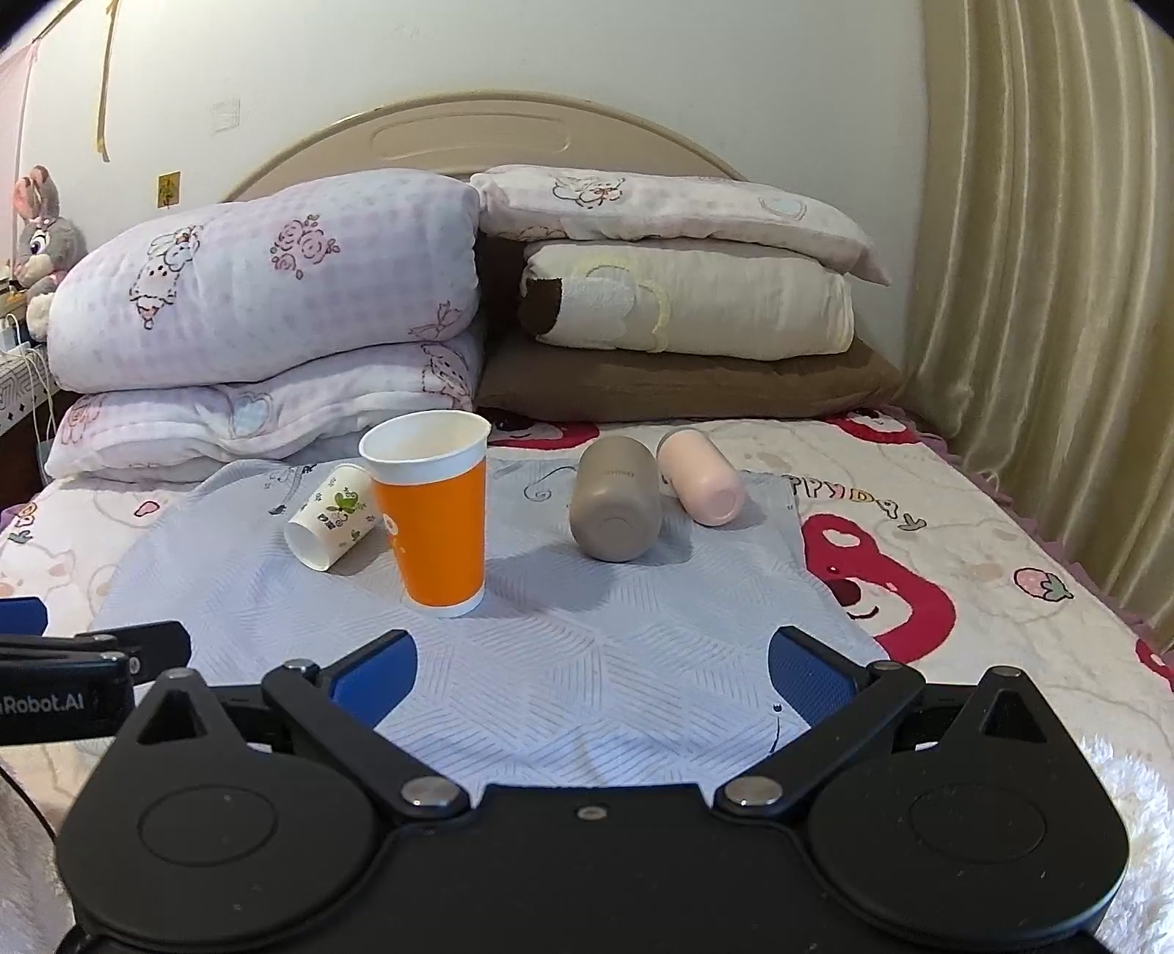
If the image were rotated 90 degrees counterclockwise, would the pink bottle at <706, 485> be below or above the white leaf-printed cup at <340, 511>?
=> above
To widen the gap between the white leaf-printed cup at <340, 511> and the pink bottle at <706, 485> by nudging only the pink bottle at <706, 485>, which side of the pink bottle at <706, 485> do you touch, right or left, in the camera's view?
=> left
